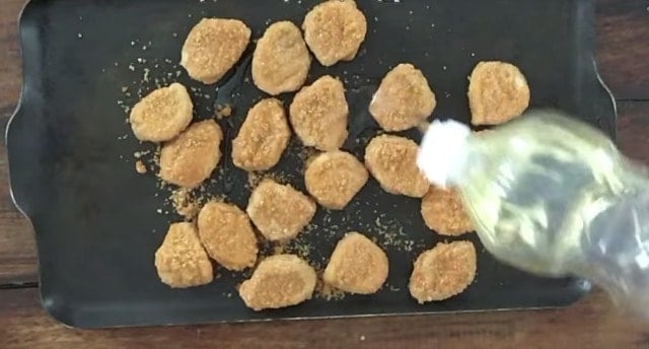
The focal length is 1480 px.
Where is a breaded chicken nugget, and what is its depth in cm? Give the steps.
Position in the image: (279, 283)
Edges: (239, 295), (314, 271)
Span in pixels = √((314 - 239)² + (295 - 271)²) = 79 px
Actual span ≈ 5.0 cm
Depth = focal length · actual span / span in pixels = 1480 · 5.0 / 79 = 93.7 cm
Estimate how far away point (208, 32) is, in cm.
93.1
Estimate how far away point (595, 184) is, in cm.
84.7
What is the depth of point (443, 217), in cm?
94.6
